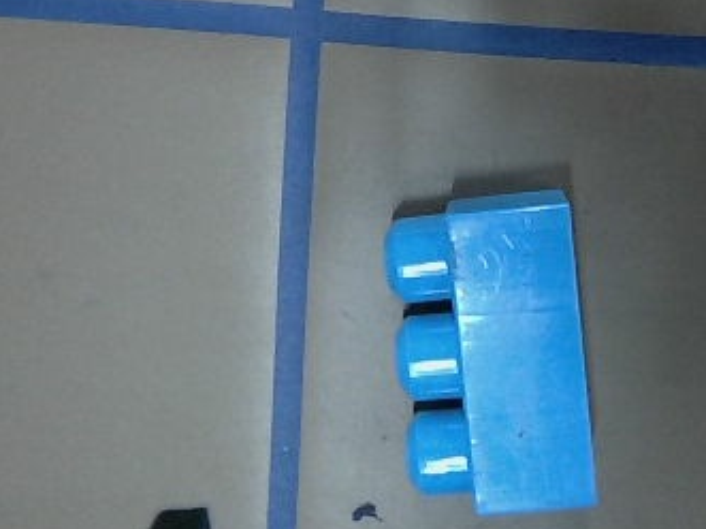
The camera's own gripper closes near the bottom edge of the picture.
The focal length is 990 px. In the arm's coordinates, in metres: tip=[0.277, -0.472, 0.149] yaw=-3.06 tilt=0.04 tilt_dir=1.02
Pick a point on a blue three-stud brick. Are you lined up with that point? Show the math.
Blue three-stud brick: at (523, 346)
Spot straight below the gripper: (495, 299)
Gap right in the picture ~ 0.009 m
Gap up in the picture ~ -0.015 m
Picture right, in the arm's axes = (cos(yaw), sin(yaw)) = (cos(-3.06), sin(-3.06)) = (-0.997, -0.082)
Picture up, in the arm's axes = (-sin(yaw), cos(yaw)) = (0.082, -0.997)
Move = gap right * picture right + gap up * picture up = 0.009 * (-0.997, -0.082) + (-0.015) * (0.082, -0.997) = (-0.010, 0.014) m
New position = tip + move = (0.277, -0.472) + (-0.010, 0.014) = (0.267, -0.458) m
Length of the move = sqrt((-0.010)**2 + 0.014**2) = 0.017 m
Lined up (within 0.02 m)? 0.017 < 0.02, so yes
